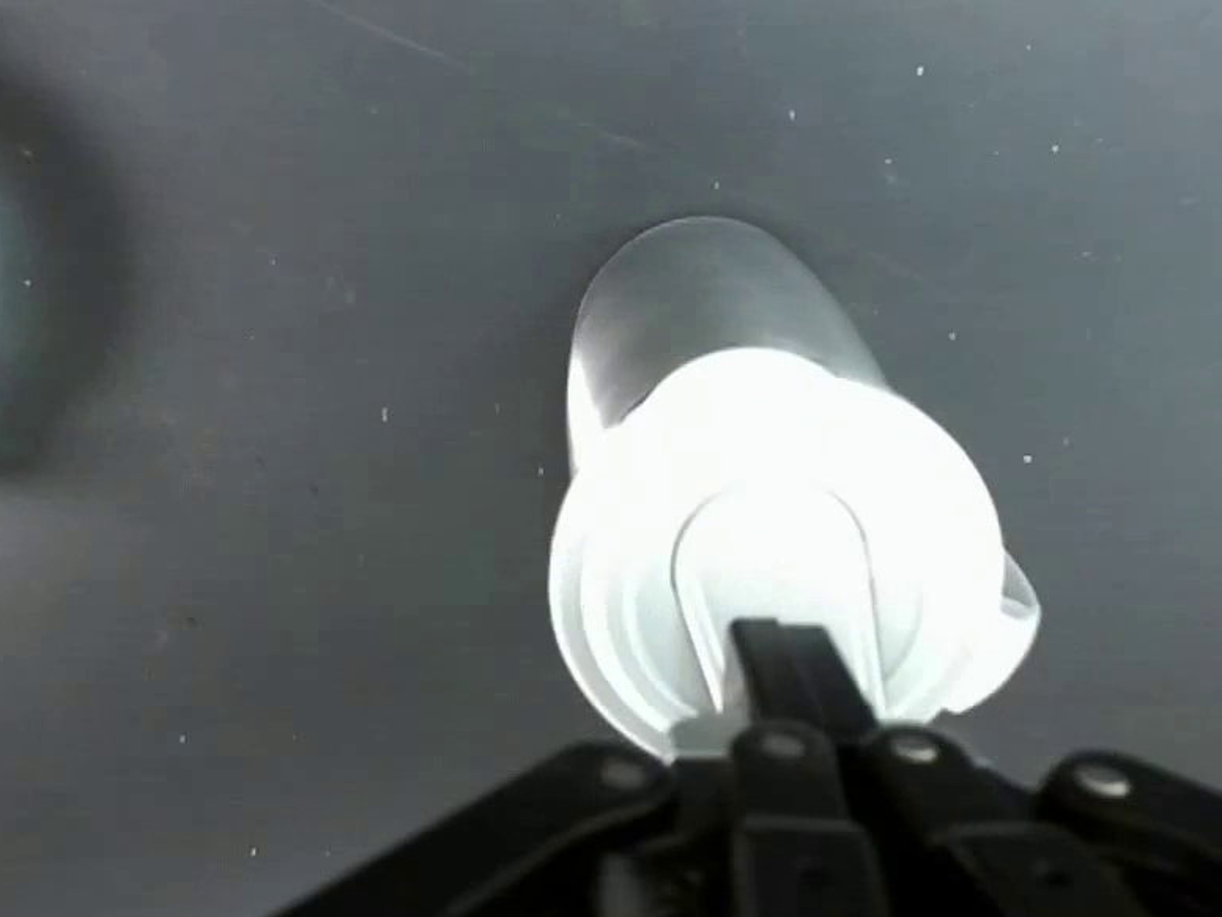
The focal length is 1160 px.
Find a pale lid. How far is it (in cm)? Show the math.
Position in the image: (767, 490)
Edges: (549, 572), (994, 512)
Apparent size = √((994 - 549)² + (572 - 512)²) = 449 px
Real size ≈ 8.4 cm
Distance from the camera = focal length × real size / apparent size = 1160 × 8.4 / 449 = 21.7 cm
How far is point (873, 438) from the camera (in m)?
0.21
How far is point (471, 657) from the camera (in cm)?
50.7
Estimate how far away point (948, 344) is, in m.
0.44
